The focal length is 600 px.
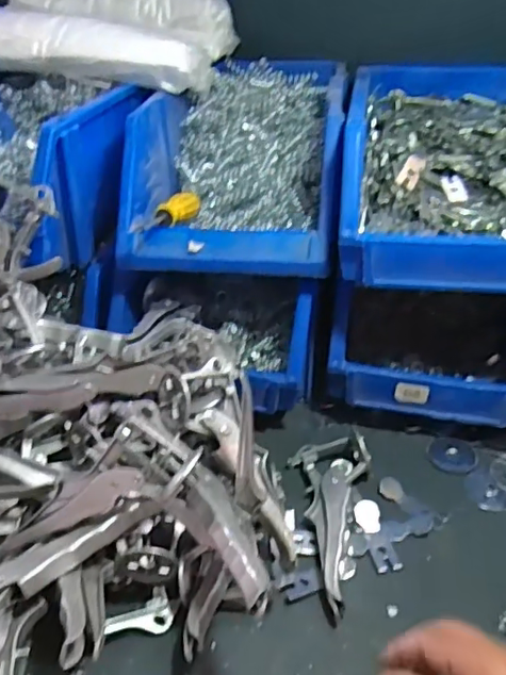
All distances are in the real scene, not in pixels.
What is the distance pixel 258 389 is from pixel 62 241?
9.36 inches

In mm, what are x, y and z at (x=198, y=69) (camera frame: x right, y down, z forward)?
(-58, -285, 642)

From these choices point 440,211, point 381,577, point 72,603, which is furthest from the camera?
point 440,211

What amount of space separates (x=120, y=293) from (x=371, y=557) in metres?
0.330

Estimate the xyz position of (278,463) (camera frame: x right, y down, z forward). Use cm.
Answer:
(2.4, 11.9, 56.4)

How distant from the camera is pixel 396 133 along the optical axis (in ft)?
2.141

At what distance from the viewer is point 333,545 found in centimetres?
47.0

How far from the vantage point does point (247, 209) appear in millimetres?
632

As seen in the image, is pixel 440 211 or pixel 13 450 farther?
pixel 440 211

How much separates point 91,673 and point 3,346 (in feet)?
0.821

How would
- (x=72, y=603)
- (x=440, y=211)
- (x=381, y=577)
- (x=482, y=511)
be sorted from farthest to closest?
(x=440, y=211)
(x=482, y=511)
(x=381, y=577)
(x=72, y=603)

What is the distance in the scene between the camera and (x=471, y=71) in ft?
2.274

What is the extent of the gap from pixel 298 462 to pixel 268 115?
378 mm

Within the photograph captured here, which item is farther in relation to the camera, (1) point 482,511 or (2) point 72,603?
(1) point 482,511

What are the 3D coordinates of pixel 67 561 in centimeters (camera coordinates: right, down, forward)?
(-12.8, 15.5, 40.9)

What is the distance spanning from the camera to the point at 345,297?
0.563m

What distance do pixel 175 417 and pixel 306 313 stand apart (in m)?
0.169

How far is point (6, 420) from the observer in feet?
1.535

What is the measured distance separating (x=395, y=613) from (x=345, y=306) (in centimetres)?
26.5

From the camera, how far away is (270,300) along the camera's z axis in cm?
61.8

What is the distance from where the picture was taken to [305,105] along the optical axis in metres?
0.669

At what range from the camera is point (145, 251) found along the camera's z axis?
0.544 m
